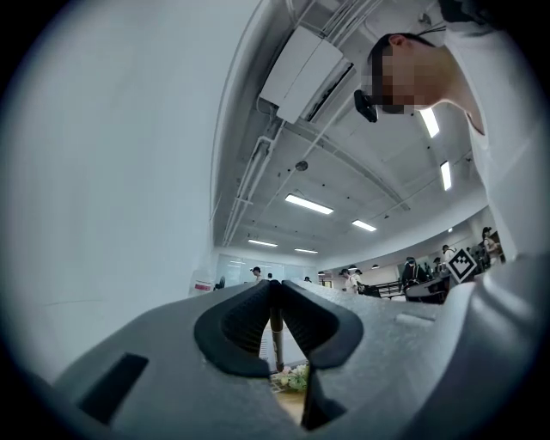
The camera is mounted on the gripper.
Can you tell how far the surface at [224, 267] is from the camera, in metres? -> 4.922 metres.
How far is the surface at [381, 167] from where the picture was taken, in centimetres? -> 247.5 centimetres.
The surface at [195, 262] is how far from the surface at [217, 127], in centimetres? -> 168.8 centimetres.
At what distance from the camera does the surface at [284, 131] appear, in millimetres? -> 2169 millimetres.
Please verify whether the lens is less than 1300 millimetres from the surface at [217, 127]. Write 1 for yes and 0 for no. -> 1
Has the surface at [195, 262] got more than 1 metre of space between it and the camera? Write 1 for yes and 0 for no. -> 1
